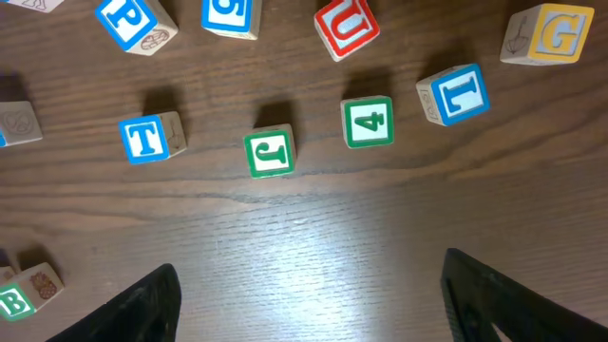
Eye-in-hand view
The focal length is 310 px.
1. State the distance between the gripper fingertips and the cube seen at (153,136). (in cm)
15.9 cm.
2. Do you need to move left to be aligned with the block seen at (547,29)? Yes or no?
No.
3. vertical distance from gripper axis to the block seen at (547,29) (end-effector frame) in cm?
7.1 cm up.
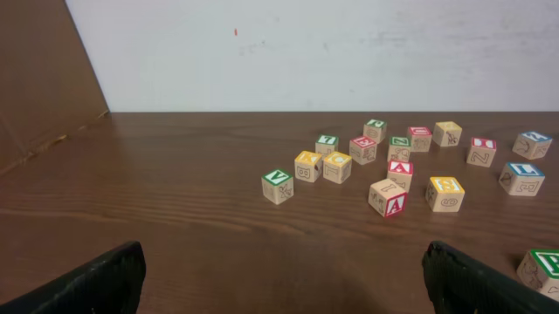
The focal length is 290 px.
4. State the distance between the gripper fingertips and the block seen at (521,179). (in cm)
37.7 cm.
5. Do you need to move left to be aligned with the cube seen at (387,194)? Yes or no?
No.
